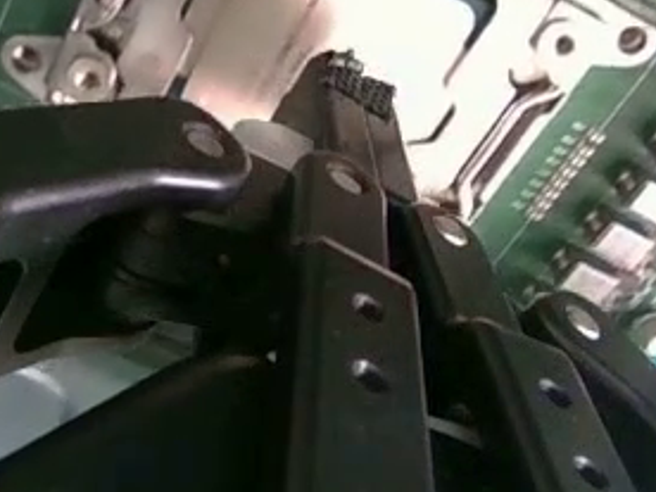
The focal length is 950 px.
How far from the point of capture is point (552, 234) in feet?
0.626

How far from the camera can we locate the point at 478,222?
19.0 cm

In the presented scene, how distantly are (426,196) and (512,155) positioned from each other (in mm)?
17

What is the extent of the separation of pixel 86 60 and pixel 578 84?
0.292 ft

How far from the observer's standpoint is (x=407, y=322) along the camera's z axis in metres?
0.098

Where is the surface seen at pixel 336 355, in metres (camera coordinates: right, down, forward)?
(0.001, 0.010, 0.087)

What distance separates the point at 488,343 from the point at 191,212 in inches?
1.45

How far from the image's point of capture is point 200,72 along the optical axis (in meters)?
0.163

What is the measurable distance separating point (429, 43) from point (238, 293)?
68 millimetres

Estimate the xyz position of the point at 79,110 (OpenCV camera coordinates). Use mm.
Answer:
(-29, -16, 108)

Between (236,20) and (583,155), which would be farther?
(583,155)

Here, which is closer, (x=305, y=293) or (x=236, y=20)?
(x=305, y=293)

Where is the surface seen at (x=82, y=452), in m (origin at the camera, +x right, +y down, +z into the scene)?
(-0.019, 0.016, 0.073)

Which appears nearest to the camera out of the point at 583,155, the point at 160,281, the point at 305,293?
the point at 305,293

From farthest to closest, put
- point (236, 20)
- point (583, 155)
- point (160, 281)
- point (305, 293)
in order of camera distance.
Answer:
point (583, 155) > point (236, 20) > point (160, 281) > point (305, 293)

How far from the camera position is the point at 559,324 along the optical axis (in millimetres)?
123

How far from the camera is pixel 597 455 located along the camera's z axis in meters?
0.092

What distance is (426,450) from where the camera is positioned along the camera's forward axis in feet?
0.269

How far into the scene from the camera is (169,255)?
0.378 ft

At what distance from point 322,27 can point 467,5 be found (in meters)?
0.025

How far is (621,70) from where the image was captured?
172mm
